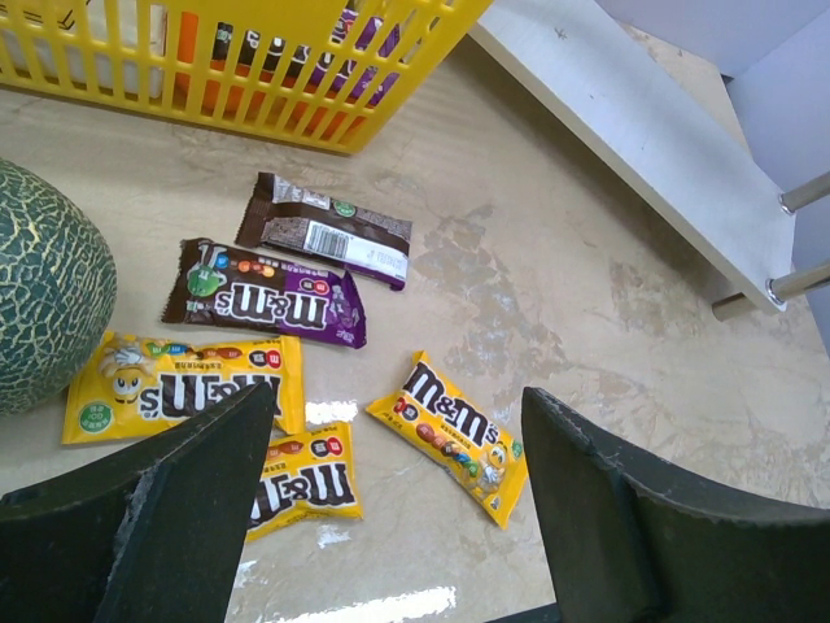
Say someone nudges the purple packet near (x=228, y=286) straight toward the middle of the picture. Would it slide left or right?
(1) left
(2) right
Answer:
(2) right
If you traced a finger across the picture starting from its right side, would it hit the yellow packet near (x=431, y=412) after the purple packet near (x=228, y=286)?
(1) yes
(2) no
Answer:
(2) no
